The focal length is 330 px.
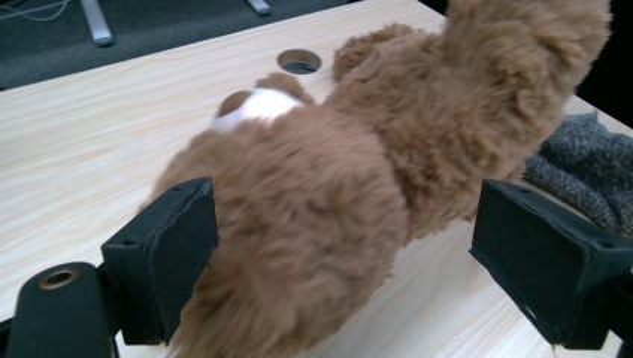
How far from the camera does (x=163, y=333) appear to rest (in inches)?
2.64

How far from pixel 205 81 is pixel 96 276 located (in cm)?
29.7

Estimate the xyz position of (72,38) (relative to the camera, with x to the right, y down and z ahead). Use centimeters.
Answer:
(-106.6, -61.8, 140.3)

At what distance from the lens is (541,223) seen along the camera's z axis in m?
0.071

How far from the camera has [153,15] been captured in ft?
5.171

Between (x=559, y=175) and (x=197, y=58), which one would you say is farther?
(x=197, y=58)

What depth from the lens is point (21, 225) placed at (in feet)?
0.713

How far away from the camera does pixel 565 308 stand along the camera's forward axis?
64mm

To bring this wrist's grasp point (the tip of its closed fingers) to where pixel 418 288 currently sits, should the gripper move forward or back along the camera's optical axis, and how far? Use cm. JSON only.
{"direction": "forward", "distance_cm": 10.4}

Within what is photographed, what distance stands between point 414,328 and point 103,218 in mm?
222

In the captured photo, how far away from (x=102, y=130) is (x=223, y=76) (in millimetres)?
123

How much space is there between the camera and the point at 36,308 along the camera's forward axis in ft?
0.178

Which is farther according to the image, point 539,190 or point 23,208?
point 539,190

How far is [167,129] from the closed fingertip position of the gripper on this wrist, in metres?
0.225

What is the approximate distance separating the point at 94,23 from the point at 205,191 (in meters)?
1.792

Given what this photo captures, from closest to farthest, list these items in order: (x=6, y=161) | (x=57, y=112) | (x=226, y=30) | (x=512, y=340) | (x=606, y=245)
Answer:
(x=606, y=245) → (x=512, y=340) → (x=6, y=161) → (x=57, y=112) → (x=226, y=30)

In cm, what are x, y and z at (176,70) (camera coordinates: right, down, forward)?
(-14.4, -11.2, 33.3)

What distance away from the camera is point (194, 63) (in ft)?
1.123

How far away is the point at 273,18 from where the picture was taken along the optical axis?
168.6 centimetres

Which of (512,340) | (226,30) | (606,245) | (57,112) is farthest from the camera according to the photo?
(226,30)

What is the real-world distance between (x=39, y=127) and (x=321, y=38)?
30.0cm

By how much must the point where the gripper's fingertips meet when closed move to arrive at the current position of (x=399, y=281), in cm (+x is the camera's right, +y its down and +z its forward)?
(4.7, 6.2, 10.6)

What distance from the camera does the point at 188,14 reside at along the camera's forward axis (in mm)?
1617

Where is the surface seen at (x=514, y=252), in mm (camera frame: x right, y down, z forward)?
(48, 18, 78)

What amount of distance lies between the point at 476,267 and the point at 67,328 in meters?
0.241

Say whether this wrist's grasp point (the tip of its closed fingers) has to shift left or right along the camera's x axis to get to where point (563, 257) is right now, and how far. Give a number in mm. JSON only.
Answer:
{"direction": "right", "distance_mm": 40}

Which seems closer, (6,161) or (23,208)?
(23,208)
